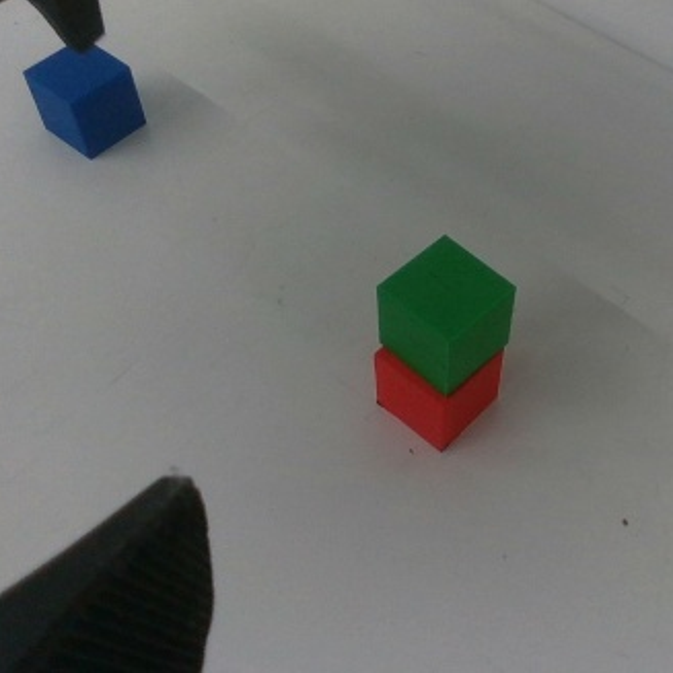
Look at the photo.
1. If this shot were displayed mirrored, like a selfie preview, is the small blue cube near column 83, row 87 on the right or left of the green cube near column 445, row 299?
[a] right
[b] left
a
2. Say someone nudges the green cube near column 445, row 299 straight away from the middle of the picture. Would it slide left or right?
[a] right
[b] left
a
